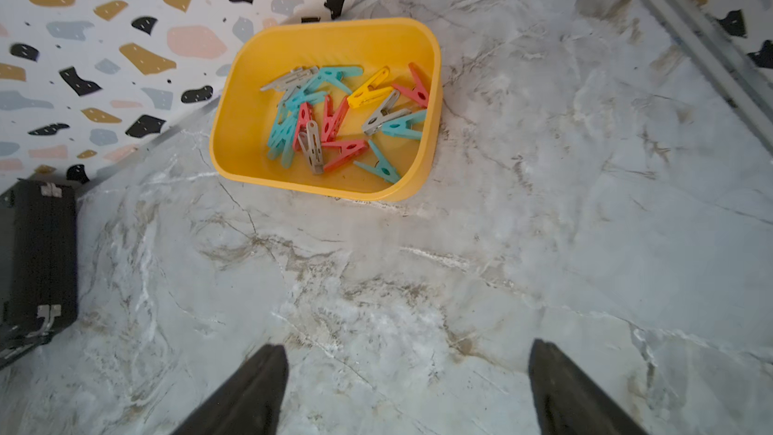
Along the tool axis, the red clothespin at (352, 148) sits beyond the tool tip by 25.1 centimeters.
The left/right displacement of the red clothespin at (352, 148) relative to the tool tip is 6.4 centimeters left.
